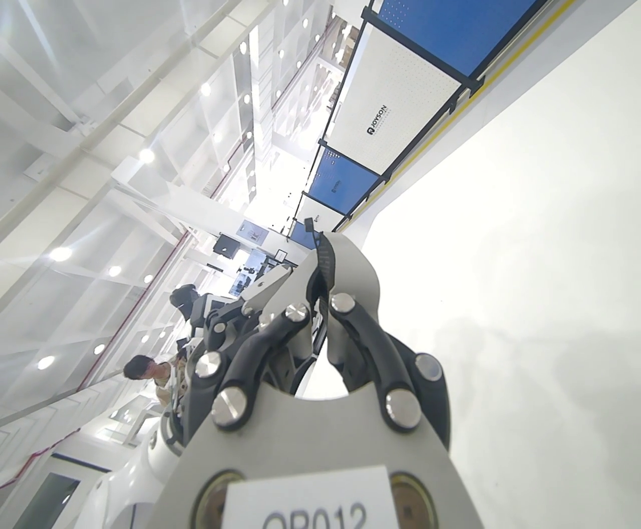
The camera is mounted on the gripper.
The spot at pixel column 403, row 22 is how far from the camera? In metres, please. Round it. Digits only.
Answer: 1.8
need distance the spot at pixel column 65, row 52 to the spot at pixel column 469, row 298
In metres, please. Round it. Digits only.
Answer: 6.7
Identify whichever of the spot at pixel column 92, row 68 and the spot at pixel column 572, row 123 lies farther from the camera.
Answer: spot at pixel column 92, row 68
Please estimate how far the spot at pixel column 403, row 22 lies from the spot at pixel column 572, row 123. In metres, please. Round it. Digits only.
Answer: 2.3
Need depth of the spot at pixel column 162, row 288 from the camera. In metres, please. Round it. Digits only.
Answer: 6.7
The spot at pixel column 92, row 68 from the spot at pixel column 162, row 288, distance? In metres, please. Round it. Digits only.
Answer: 5.2
Could you estimate how far the spot at pixel column 183, row 79 is from the camera? In metres, please. Round it. Digits only.
Answer: 4.9
